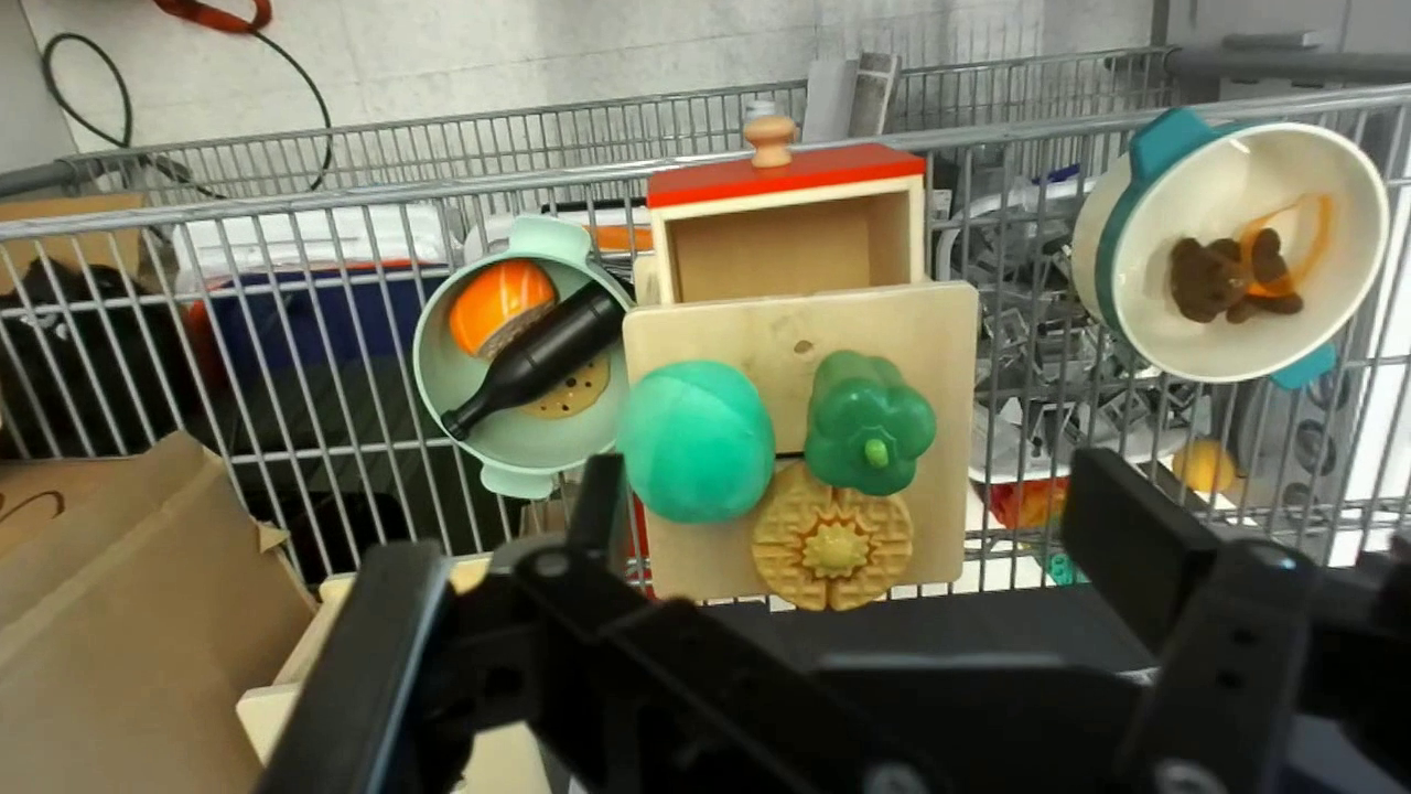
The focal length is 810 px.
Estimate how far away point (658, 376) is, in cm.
31.1
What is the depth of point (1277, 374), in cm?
40.3
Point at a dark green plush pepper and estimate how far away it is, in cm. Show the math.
Pixel: (869, 439)
Edge pixels: (808, 410), (934, 439)
Size in pixels = sqrt((934 - 808)**2 + (439 - 410)**2) = 129 px
Real size ~ 4.6 cm
Depth = focal length * real size / size in pixels = 810 * 4.6 / 129 = 28.9 cm
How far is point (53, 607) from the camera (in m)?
0.371
